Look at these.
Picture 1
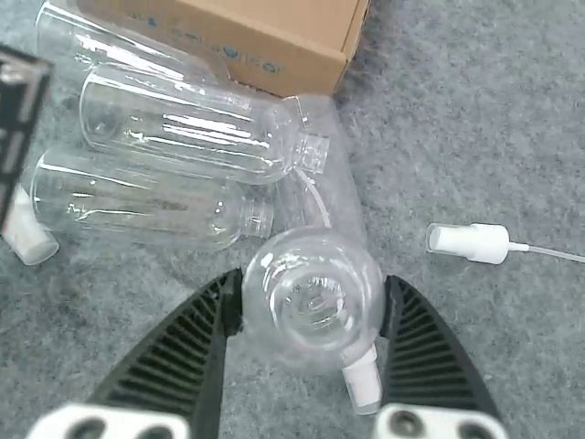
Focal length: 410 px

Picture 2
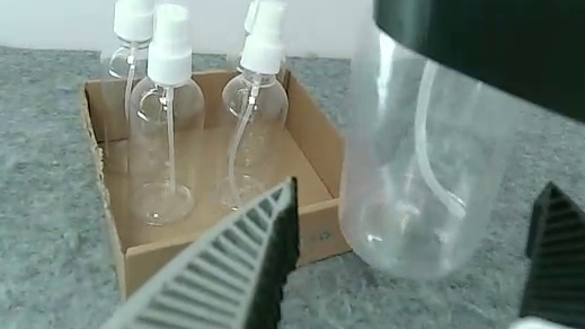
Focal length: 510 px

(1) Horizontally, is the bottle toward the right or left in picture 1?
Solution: left
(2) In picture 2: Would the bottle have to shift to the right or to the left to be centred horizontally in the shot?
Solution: right
